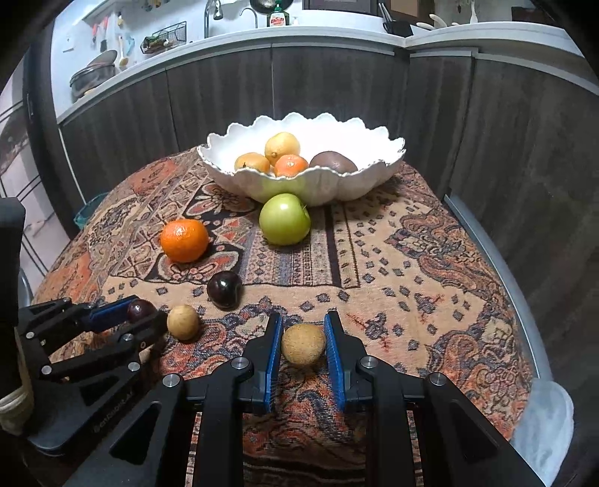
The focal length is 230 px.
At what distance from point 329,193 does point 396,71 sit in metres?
0.692

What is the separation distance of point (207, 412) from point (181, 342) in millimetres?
116

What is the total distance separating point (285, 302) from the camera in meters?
0.174

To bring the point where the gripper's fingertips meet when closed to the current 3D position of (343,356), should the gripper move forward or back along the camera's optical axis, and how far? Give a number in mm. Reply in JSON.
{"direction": "back", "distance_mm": 49}

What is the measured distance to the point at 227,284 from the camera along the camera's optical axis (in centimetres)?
16.2

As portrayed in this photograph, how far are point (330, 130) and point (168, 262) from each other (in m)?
0.347

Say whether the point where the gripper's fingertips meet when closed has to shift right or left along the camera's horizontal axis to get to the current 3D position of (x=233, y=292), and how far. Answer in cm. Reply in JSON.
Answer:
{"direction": "left", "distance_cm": 5.2}

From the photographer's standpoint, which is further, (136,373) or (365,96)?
(365,96)

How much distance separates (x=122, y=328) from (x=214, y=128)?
82.2cm

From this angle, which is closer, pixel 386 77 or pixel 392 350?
pixel 392 350

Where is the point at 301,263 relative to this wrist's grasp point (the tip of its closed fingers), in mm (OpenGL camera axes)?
(-3, 31, -76)

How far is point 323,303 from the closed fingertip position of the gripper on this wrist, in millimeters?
45

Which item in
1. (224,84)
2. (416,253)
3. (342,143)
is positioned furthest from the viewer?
(224,84)

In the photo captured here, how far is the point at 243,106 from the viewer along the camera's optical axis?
0.656m

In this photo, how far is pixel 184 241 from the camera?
0.603ft

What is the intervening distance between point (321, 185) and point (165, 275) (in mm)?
170

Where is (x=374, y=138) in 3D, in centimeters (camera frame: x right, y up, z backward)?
(11.6, 19.3, -32.7)

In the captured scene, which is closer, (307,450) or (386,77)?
(307,450)

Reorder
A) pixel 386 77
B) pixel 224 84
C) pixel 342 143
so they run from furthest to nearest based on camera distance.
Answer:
pixel 224 84 > pixel 386 77 > pixel 342 143

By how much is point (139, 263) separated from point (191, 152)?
0.351 m

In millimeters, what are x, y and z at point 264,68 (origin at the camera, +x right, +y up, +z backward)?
(-124, 614, -556)

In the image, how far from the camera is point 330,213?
0.257 metres

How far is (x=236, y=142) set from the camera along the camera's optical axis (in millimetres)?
341

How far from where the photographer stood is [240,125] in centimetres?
34.8

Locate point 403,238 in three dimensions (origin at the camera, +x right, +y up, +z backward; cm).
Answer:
(10.5, 2.1, -22.5)

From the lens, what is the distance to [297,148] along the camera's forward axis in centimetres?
30.6

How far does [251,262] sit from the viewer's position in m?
0.203
